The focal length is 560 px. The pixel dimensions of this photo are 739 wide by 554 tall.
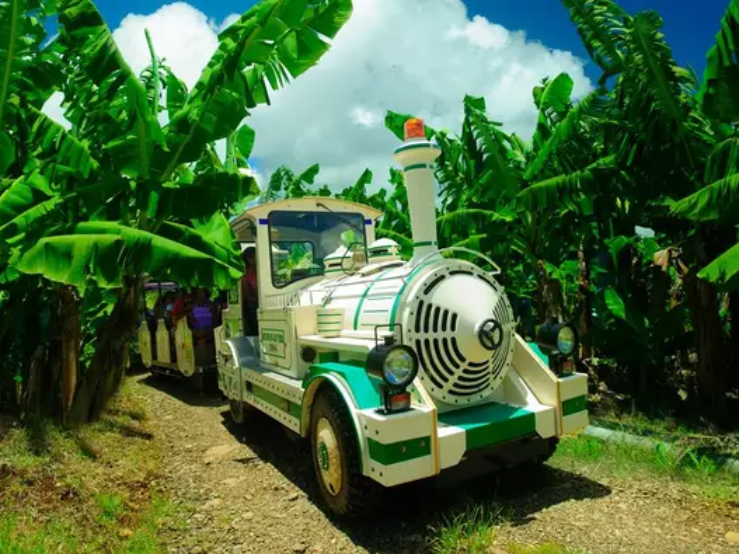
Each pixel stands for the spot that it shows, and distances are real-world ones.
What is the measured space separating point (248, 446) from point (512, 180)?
15.9ft

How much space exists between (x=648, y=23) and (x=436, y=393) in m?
4.74

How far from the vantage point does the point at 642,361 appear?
7.49m

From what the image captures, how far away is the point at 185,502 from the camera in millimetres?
4791

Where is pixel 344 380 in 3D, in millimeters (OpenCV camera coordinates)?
(-181, 738, 3953)

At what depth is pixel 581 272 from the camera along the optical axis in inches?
325

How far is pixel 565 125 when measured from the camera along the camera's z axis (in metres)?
6.99

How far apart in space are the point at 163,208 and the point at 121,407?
3770mm

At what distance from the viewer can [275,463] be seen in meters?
5.62

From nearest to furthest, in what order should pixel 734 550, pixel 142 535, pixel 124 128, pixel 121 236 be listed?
pixel 734 550 → pixel 142 535 → pixel 121 236 → pixel 124 128

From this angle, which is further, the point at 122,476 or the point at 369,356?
the point at 122,476

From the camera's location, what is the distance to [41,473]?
4.87 metres

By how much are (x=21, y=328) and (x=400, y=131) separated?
21.6 feet

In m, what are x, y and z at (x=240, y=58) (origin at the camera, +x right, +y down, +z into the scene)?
(-1.25, -2.11, 5.34)

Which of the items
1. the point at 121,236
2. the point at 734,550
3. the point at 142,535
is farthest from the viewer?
the point at 121,236

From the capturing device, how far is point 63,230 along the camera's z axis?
5418mm

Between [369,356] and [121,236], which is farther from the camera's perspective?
[121,236]

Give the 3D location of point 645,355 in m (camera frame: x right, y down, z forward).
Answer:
(3.59, 1.02, 7.36)

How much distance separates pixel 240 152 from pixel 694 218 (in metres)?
6.66

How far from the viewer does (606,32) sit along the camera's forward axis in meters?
6.92

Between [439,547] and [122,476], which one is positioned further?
[122,476]

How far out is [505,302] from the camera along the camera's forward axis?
463 cm

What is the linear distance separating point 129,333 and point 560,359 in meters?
4.90
